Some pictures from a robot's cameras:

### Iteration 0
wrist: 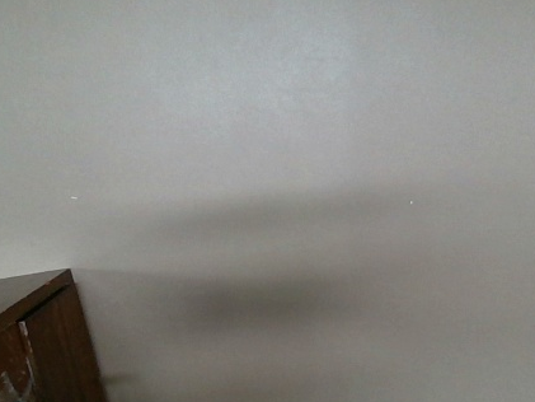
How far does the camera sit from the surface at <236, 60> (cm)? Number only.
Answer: 46.3
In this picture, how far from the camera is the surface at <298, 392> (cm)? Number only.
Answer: 51.7

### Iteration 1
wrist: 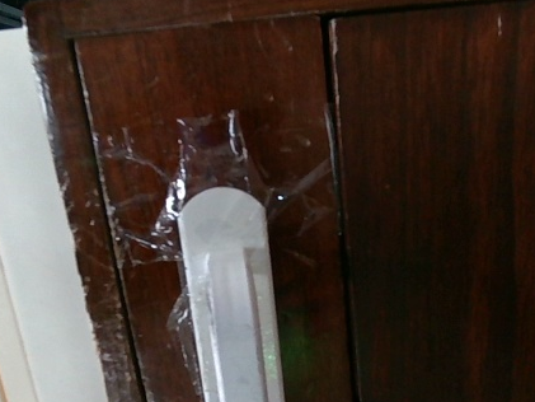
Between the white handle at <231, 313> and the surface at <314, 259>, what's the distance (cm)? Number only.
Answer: 4.4
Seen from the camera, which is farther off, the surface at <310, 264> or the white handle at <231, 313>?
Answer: surface at <310, 264>
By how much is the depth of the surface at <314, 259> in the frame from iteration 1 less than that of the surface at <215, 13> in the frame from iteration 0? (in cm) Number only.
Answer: 27.7
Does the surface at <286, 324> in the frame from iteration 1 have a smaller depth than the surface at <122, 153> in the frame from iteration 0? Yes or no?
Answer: yes
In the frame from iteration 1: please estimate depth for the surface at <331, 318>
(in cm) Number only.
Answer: 18.4
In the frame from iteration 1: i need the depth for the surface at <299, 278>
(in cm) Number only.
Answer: 18.0
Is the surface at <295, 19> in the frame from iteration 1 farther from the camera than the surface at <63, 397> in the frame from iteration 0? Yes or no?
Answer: no
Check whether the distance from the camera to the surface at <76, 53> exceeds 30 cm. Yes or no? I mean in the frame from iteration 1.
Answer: no
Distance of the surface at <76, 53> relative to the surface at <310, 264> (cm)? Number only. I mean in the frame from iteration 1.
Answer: 10.5
